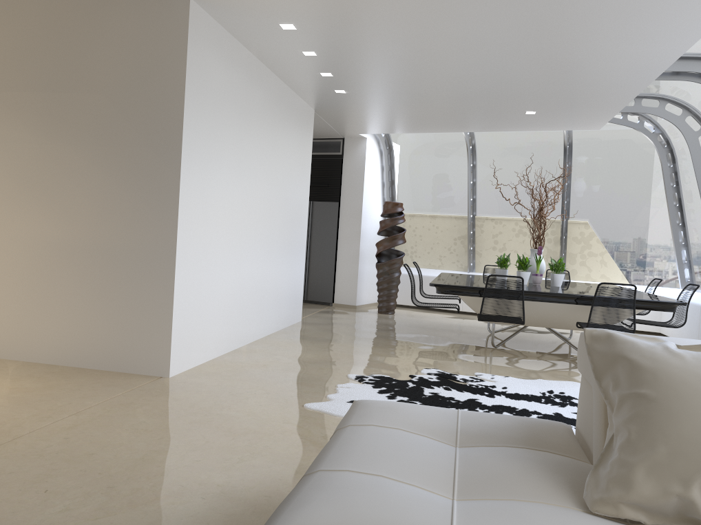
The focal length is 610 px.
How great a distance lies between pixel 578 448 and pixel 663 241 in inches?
337

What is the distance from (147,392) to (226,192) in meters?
2.04

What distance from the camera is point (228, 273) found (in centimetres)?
573

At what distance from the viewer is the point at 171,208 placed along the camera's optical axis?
468 centimetres

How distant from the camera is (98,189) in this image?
4.79 metres

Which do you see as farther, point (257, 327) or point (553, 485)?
point (257, 327)

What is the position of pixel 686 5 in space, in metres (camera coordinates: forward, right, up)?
(4.18, 2.30, 1.76)

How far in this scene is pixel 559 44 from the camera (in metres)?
5.12

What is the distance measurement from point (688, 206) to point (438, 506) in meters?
9.01

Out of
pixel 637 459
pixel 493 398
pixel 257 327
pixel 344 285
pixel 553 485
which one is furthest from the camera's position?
pixel 344 285

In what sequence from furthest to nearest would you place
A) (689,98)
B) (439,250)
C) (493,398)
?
(439,250) > (689,98) > (493,398)

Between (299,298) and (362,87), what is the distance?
2.93m

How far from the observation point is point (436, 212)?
36.3 ft

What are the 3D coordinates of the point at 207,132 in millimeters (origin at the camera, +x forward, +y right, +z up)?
(5072, -1187, 1081)

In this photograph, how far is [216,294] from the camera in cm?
549

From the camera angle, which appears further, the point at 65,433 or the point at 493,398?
the point at 493,398

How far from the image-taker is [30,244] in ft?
16.1

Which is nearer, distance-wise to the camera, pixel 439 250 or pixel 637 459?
pixel 637 459

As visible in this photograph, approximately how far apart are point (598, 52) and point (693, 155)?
11.0 feet

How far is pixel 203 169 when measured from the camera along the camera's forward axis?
199 inches

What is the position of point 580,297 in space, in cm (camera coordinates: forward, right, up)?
(604, 227, -35)

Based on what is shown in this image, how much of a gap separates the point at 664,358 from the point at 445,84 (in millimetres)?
5388

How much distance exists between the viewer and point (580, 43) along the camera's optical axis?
5053 mm
